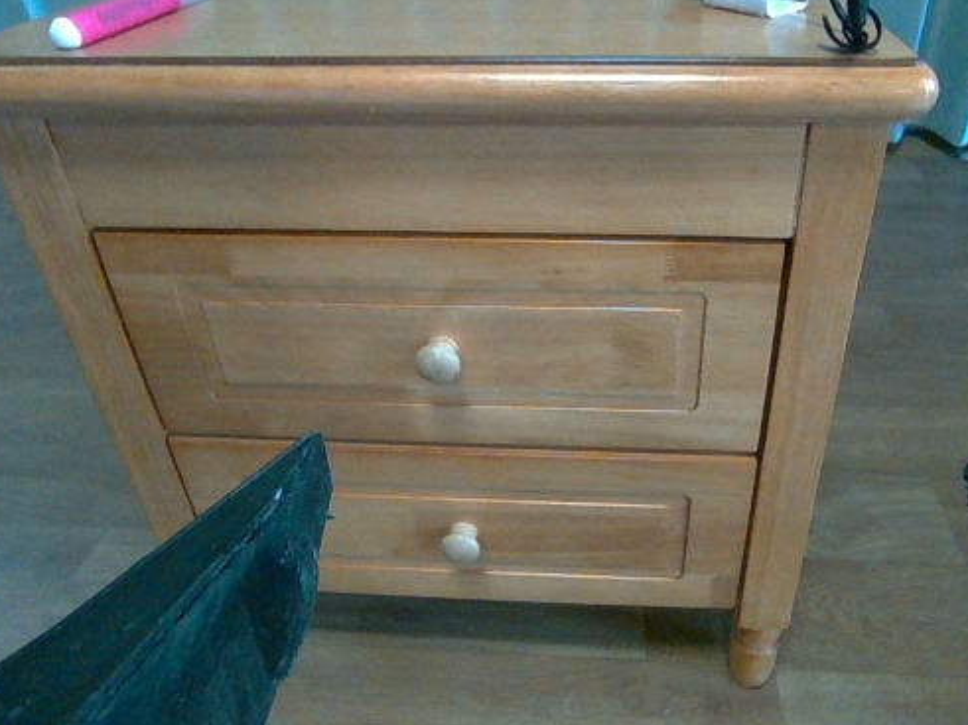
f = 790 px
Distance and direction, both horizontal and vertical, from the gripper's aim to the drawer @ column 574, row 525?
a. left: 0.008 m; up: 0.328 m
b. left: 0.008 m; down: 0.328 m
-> b. left: 0.008 m; down: 0.328 m
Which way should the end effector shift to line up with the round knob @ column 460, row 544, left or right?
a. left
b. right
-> a. left
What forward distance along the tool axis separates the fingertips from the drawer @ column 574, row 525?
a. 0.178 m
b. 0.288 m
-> b. 0.288 m
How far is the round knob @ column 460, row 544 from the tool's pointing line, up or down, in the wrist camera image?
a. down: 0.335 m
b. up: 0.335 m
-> a. down: 0.335 m
